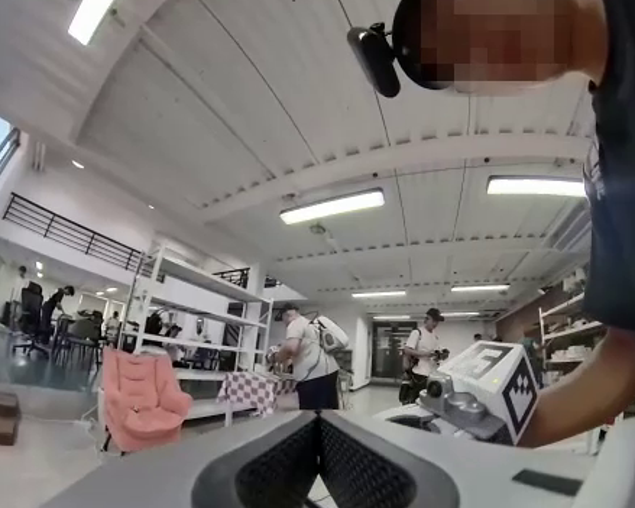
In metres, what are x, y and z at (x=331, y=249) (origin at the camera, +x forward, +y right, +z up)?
(4.123, 0.271, 0.086)

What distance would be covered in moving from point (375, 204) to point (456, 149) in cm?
95.8

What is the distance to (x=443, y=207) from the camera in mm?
2711

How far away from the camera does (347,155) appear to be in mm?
2212

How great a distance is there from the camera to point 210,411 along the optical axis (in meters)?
2.327

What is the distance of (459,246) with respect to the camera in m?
3.363

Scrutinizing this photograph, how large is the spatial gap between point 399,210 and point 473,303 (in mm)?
4998

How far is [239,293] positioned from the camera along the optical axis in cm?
327.6

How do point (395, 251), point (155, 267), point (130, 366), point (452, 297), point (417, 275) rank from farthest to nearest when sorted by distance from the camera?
point (452, 297) → point (417, 275) → point (395, 251) → point (155, 267) → point (130, 366)

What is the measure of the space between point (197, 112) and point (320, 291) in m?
4.956

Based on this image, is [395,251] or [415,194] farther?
[395,251]

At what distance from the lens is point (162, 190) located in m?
2.627

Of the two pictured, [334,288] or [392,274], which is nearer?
[392,274]

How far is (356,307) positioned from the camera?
6137mm

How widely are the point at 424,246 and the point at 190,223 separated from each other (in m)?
3.767

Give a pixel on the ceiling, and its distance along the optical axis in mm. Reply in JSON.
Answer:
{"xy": [288, 119], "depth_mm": 1894}

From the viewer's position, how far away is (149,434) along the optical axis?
941mm

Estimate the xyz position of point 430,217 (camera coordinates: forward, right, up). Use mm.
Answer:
(2944, 1586, 554)
